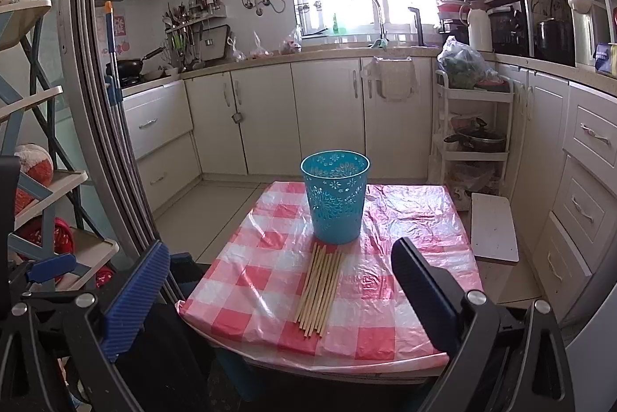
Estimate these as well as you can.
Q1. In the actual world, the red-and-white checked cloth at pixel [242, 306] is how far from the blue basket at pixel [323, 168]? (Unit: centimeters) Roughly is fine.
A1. About 32 cm.

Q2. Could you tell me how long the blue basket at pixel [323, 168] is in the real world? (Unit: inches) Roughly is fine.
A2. About 8 in.

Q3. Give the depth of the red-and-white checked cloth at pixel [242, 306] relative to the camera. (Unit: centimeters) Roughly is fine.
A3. About 40 cm.

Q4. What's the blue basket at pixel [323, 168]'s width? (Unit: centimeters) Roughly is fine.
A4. About 11 cm.

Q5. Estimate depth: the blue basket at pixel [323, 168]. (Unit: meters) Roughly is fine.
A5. About 0.57 m.

